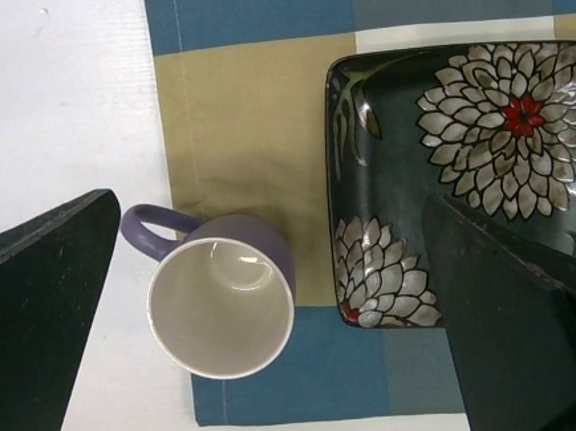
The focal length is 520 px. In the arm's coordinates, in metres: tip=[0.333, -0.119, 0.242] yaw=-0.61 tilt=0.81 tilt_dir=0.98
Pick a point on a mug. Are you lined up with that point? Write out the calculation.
Mug: at (222, 285)
Spot straight below the gripper: (287, 143)
Gap right in the picture ~ -0.046 m
Gap up in the picture ~ -0.103 m
Picture right, in the arm's axes = (cos(yaw), sin(yaw)) = (cos(-0.61), sin(-0.61)) = (0.820, -0.573)
Picture up, in the arm's axes = (-sin(yaw), cos(yaw)) = (0.573, 0.820)
Move = gap right * picture right + gap up * picture up = -0.046 * (0.820, -0.573) + (-0.103) * (0.573, 0.820) = (-0.097, -0.058) m
Target = tip + move = (0.333, -0.119) + (-0.097, -0.058) = (0.236, -0.177) m
Length of the move = sqrt((-0.097)**2 + (-0.058)**2) = 0.113 m
Lined up (within 0.02 m)? 0.113 >= 0.02, so no
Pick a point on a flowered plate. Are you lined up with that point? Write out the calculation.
Flowered plate: at (502, 126)
Spot straight below the gripper: (287, 143)
Gap right in the picture ~ 0.148 m
Gap up in the picture ~ 0.014 m
Picture right, in the arm's axes = (cos(yaw), sin(yaw)) = (cos(-0.61), sin(-0.61)) = (0.820, -0.573)
Picture up, in the arm's axes = (-sin(yaw), cos(yaw)) = (0.573, 0.820)
Move = gap right * picture right + gap up * picture up = 0.148 * (0.820, -0.573) + 0.014 * (0.573, 0.820) = (0.129, -0.073) m
Target = tip + move = (0.333, -0.119) + (0.129, -0.073) = (0.462, -0.192) m
Length of the move = sqrt(0.129**2 + (-0.073)**2) = 0.148 m
Lined up (within 0.02 m)? 0.148 >= 0.02, so no
